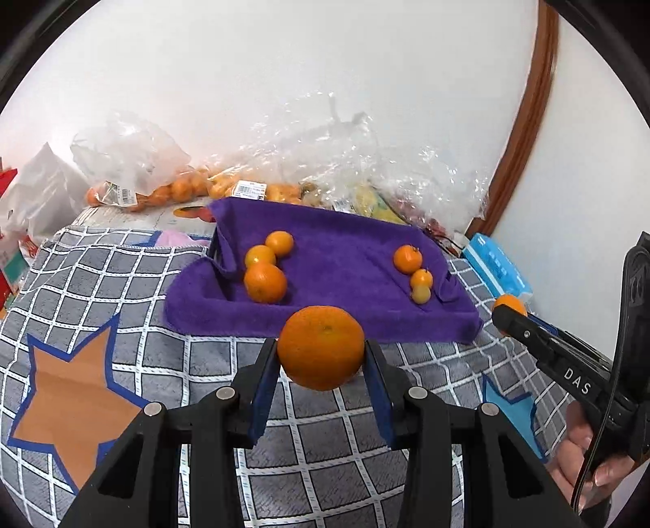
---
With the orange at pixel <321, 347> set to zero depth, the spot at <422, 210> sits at 0.319 m.
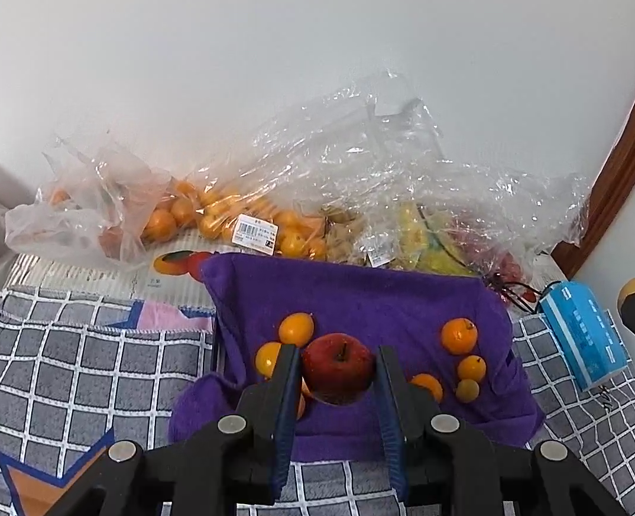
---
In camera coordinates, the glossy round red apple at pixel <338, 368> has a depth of 0.108 m.
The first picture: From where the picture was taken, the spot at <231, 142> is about 0.405 m away.
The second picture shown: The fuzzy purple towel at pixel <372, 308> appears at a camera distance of 0.420 m.
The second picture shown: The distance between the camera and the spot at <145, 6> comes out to 0.322 m.
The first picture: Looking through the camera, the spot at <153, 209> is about 0.321 m away.
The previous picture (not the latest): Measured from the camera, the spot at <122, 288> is 0.204 m away.
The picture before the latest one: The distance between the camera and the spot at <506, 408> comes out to 0.209 m.
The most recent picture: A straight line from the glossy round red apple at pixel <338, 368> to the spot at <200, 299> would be 0.307 m long.
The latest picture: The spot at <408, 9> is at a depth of 0.363 m.
